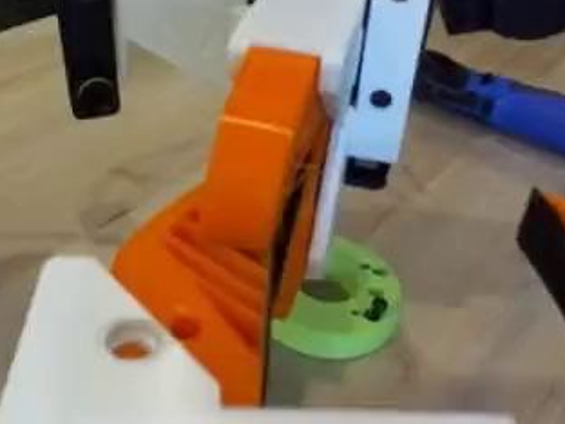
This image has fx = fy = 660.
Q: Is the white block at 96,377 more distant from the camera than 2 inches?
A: yep
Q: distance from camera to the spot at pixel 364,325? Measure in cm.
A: 35.7 centimetres
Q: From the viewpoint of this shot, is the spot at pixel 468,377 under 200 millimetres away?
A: nope
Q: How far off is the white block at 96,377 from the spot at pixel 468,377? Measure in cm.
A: 30.5 centimetres
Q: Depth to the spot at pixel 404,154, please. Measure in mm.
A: 532 millimetres
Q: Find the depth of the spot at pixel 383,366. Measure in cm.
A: 36.7 centimetres
